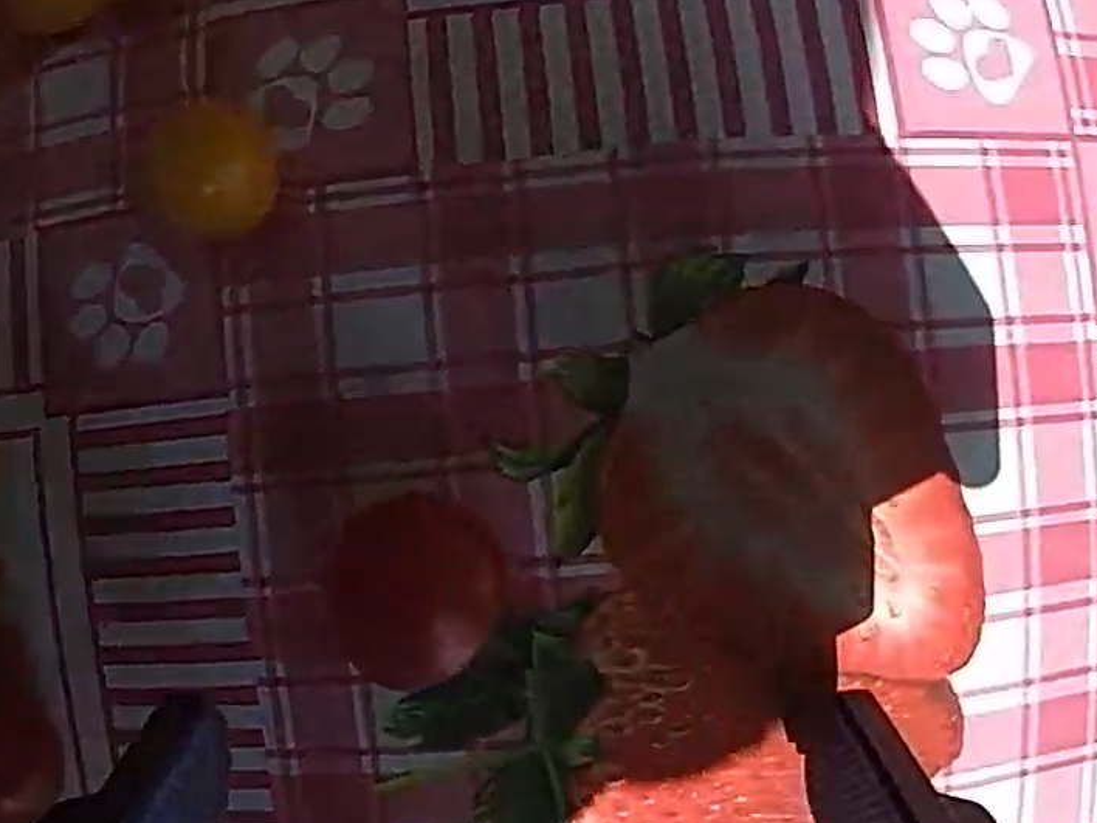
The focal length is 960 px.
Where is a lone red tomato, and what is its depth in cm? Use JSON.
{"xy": [414, 589], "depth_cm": 11.2}
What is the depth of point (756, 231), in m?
0.122
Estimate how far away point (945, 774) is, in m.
0.122
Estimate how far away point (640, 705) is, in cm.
12.4
